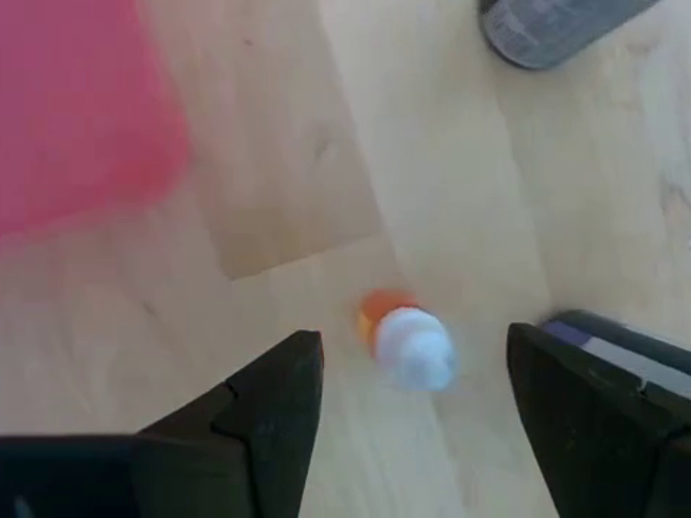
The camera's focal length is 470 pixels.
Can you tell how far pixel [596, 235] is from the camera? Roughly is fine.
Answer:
Roughly 15 centimetres
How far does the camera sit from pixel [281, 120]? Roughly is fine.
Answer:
Roughly 13 centimetres
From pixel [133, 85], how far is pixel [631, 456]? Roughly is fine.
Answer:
Roughly 14 centimetres
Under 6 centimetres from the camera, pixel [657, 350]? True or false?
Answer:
False
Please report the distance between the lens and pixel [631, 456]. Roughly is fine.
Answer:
Roughly 6 centimetres
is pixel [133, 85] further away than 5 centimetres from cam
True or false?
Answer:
True
